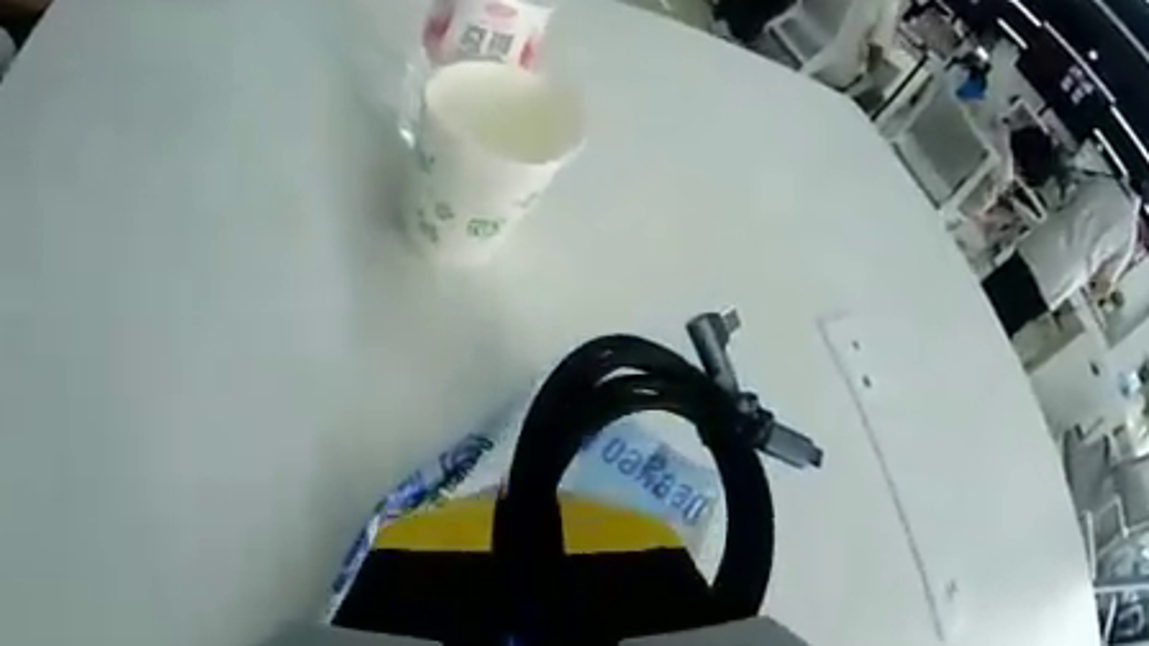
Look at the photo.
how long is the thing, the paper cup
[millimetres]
94
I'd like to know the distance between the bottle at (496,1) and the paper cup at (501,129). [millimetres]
61
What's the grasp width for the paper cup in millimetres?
59
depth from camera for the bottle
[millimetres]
230
